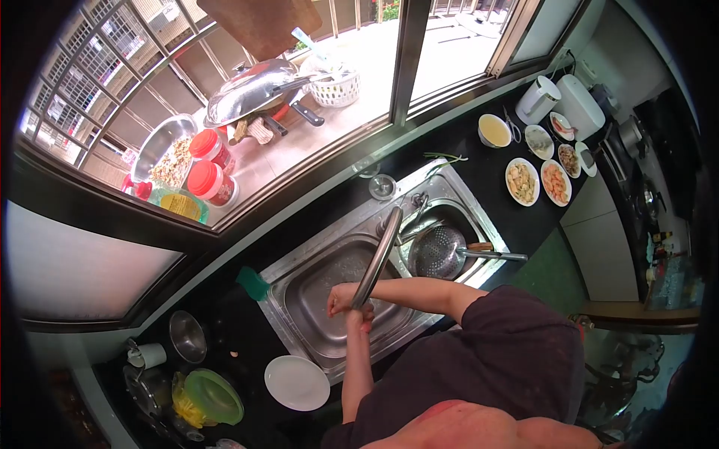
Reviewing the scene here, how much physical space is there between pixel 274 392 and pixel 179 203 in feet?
2.119

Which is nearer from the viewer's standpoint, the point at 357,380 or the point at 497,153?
the point at 357,380

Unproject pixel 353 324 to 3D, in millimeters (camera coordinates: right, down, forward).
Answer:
(-19, 259, 548)

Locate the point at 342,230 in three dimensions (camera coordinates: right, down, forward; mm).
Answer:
(-60, 24, 730)

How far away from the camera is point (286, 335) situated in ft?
2.172

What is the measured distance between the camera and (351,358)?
49.2cm

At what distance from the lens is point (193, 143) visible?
0.475 metres

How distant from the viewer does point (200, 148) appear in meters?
0.475

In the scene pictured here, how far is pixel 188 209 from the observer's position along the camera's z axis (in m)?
0.476

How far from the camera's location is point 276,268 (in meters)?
0.720

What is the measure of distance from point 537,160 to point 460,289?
77.3 cm

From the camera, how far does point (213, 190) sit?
18.48 inches

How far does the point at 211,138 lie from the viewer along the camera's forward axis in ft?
1.573

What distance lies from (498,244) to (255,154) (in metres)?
0.844

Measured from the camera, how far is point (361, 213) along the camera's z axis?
73.8cm

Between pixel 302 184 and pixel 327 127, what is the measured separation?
175 mm

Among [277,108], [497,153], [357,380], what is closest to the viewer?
[357,380]

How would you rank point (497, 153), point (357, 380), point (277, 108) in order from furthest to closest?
point (497, 153)
point (277, 108)
point (357, 380)

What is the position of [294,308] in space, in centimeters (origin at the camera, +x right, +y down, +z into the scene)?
(-25.2, 32.3, 80.3)

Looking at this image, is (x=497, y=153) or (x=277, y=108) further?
(x=497, y=153)

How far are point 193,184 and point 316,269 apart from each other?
564mm

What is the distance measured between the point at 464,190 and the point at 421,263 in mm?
305
